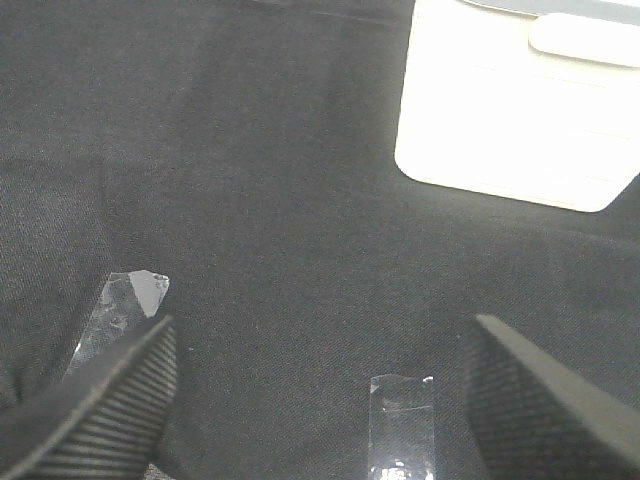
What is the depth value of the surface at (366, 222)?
44.8 cm
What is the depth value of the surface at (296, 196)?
46.3 cm
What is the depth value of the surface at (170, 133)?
50.3 cm
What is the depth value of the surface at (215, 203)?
45.2 cm
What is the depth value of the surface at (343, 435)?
33.6 cm
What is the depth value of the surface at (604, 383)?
36.7 cm
